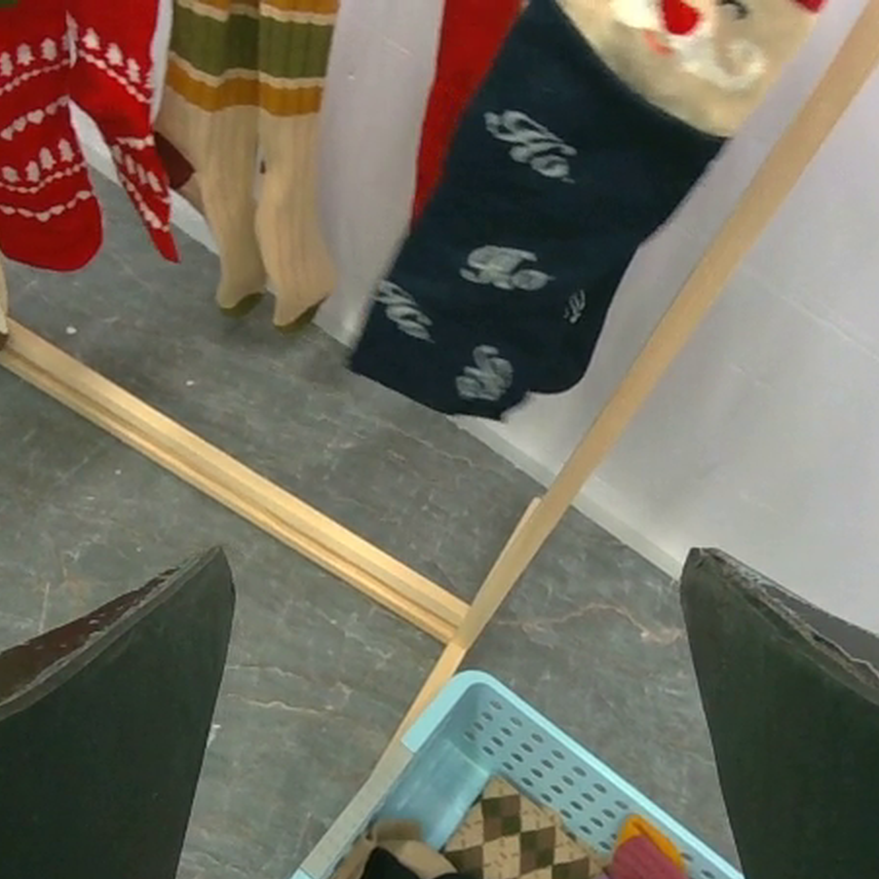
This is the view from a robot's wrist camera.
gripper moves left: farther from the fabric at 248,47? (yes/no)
No

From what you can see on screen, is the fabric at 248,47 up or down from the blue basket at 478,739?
Up

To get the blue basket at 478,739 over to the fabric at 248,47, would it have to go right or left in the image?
Left

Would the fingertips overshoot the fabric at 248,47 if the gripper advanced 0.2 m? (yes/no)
No

